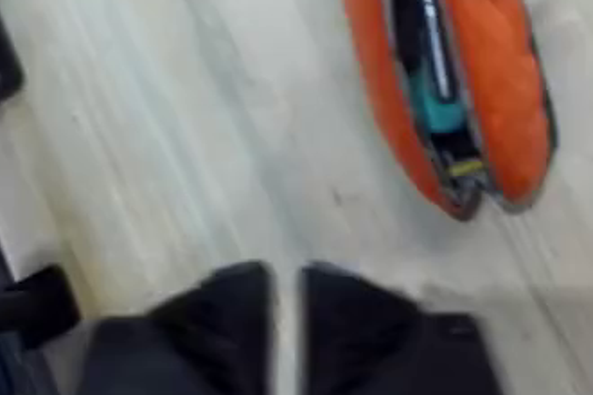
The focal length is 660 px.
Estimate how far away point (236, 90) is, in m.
0.423
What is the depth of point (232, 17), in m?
0.424
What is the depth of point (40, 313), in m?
0.442
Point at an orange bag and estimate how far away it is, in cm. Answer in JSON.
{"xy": [435, 6], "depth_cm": 34.4}
